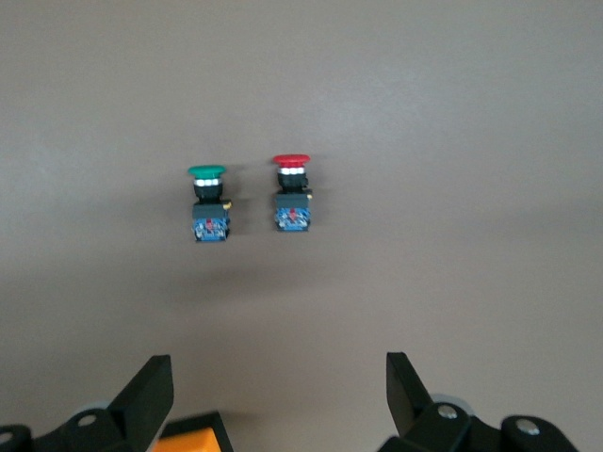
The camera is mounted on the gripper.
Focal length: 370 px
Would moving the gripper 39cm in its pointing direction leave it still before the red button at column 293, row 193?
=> no
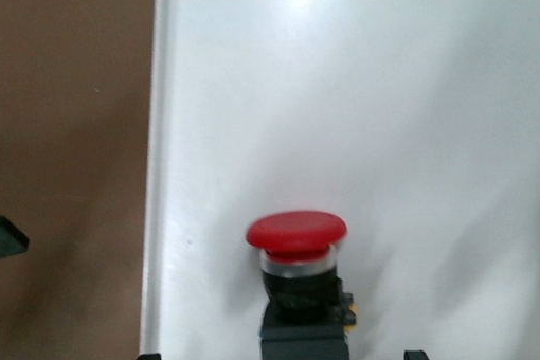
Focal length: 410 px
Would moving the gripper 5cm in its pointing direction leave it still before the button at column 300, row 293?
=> yes
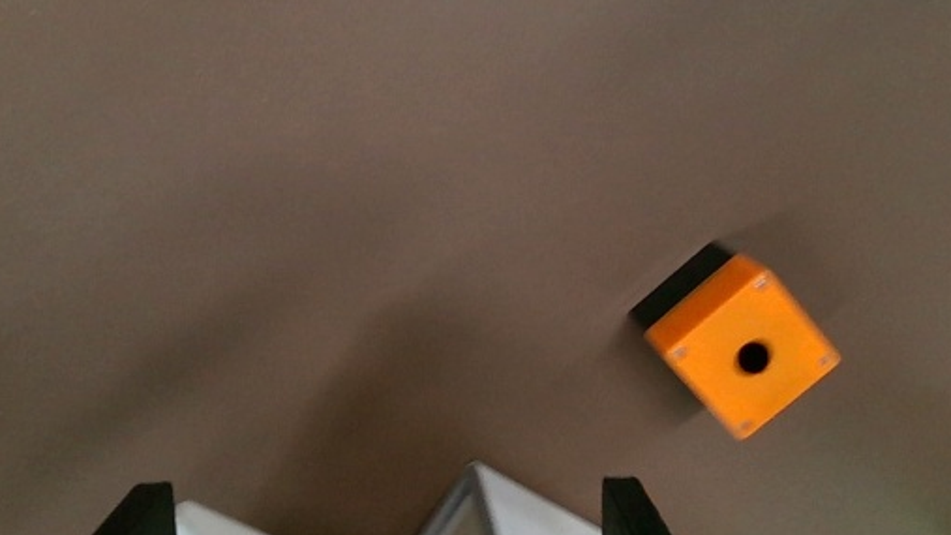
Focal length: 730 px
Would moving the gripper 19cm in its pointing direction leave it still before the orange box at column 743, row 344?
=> yes
